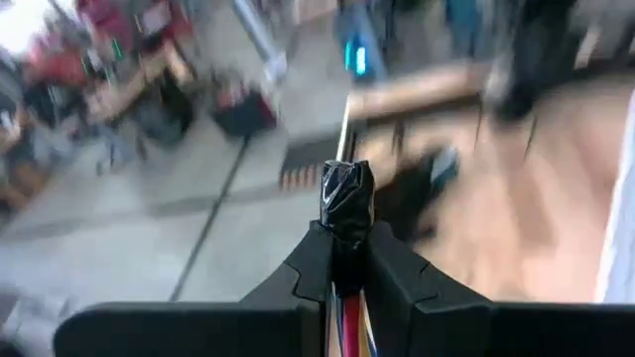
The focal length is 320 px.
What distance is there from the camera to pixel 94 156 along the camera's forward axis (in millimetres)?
3508

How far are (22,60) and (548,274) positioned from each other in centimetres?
396.4

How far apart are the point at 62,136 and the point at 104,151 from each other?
1.303 feet

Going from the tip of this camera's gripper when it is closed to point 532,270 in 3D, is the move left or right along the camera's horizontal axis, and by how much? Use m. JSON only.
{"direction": "right", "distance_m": 0.246}

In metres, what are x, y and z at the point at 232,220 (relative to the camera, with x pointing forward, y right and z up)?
(2.029, -0.552, -0.251)

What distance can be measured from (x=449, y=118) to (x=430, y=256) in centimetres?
27.4

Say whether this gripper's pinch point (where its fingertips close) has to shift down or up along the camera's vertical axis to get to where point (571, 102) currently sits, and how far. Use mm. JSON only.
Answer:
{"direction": "up", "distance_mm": 141}

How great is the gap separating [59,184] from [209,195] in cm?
255.8

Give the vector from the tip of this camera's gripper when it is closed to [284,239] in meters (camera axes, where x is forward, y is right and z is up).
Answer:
(1.633, -0.204, -0.298)

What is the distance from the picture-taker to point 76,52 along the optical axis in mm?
2918

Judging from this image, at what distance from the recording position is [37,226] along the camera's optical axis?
3.231m

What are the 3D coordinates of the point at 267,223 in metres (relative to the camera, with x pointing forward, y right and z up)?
(1.878, -0.308, -0.249)

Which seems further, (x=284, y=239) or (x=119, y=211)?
(x=119, y=211)

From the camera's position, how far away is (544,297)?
0.362m

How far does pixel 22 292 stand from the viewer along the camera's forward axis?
8.388 ft

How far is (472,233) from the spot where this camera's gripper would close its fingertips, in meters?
0.394

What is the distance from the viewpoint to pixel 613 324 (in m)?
0.034

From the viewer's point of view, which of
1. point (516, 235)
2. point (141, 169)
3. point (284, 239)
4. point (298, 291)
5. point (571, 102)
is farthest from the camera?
point (141, 169)

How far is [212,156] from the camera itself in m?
2.644

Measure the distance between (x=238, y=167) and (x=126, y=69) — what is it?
1435 mm

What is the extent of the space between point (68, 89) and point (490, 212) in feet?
12.447

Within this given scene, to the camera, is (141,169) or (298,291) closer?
(298,291)

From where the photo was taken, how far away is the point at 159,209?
247.3 cm

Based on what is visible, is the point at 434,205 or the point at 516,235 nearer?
the point at 516,235

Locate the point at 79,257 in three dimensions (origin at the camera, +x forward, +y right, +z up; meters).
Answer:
(2.535, -1.917, -0.610)

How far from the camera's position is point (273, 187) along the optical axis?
2.048 meters

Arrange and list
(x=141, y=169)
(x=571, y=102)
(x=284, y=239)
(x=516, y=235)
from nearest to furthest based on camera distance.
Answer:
(x=516, y=235) < (x=571, y=102) < (x=284, y=239) < (x=141, y=169)
